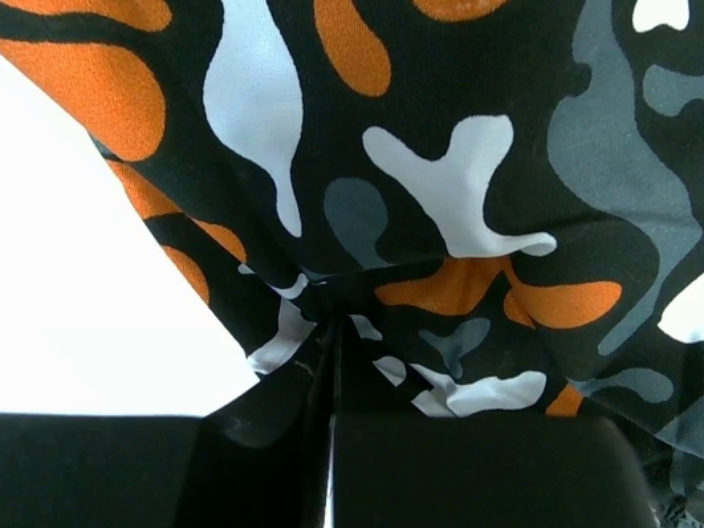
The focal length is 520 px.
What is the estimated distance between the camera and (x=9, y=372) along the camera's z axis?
0.150 meters

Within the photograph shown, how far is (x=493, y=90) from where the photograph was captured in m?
0.089

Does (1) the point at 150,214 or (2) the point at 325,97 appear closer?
(2) the point at 325,97

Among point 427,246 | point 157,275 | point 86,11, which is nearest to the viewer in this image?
point 86,11

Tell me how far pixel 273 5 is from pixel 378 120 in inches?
1.05

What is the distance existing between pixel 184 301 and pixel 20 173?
0.050 meters

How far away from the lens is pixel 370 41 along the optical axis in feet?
0.289

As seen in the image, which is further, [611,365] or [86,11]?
[611,365]

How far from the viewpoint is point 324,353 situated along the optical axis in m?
0.114

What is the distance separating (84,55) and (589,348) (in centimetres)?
11.9

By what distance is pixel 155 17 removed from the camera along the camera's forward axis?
91 mm

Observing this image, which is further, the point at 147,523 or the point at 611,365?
the point at 611,365

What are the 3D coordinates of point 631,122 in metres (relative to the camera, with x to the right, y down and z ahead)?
(0.052, -0.026, 0.095)

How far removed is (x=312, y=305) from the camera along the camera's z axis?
0.134 meters

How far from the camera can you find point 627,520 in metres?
0.030

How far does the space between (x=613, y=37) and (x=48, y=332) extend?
0.152 metres

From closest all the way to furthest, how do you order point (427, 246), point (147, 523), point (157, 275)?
point (147, 523) < point (427, 246) < point (157, 275)

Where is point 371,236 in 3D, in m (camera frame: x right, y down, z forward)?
(0.004, -0.006, 0.115)

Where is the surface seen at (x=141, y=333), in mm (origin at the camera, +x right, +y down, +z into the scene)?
(-60, 20, 148)

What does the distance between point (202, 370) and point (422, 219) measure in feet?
0.294

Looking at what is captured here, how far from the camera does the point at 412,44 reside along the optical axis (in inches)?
3.42

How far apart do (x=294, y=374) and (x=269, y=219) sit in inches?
1.46

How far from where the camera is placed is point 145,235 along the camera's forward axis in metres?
0.129
